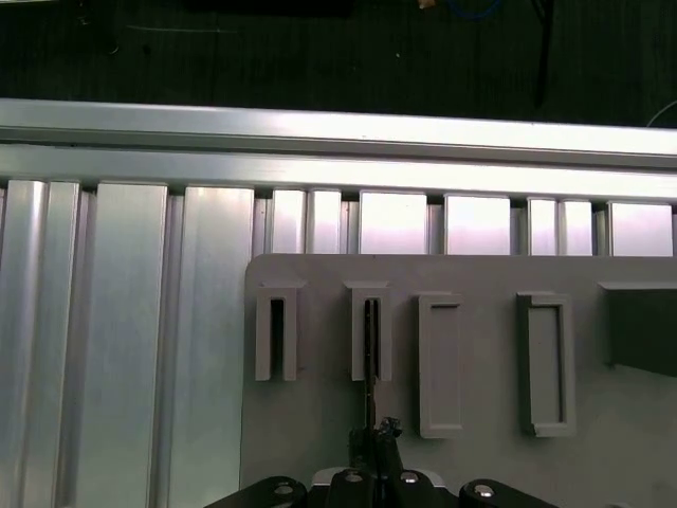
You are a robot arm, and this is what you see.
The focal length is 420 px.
- depth reading for the ram at 370,359: 6.3 in
- true distance the ram at 370,359 to the spot at pixel 512,47: 43.5 in
- the spot at pixel 517,28/the spot at pixel 651,256 closer to camera: the spot at pixel 651,256
- the spot at pixel 352,271 range from camera: 7.2 in
